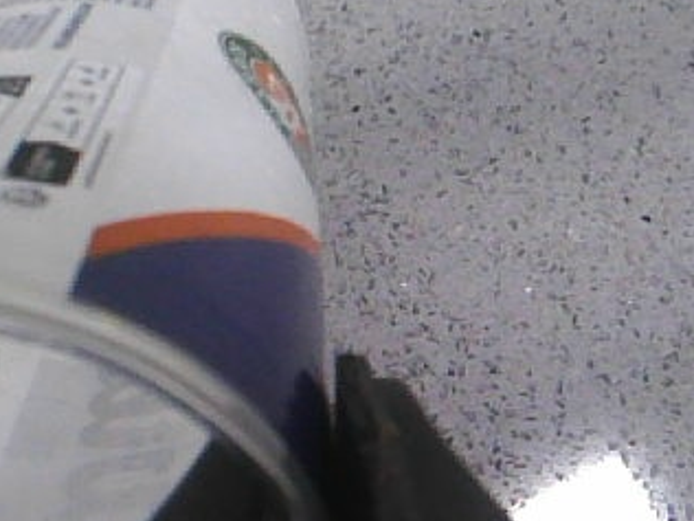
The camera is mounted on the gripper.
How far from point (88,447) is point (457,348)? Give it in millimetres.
152 millimetres
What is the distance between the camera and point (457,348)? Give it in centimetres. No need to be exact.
29 centimetres
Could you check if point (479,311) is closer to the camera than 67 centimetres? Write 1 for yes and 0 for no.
1
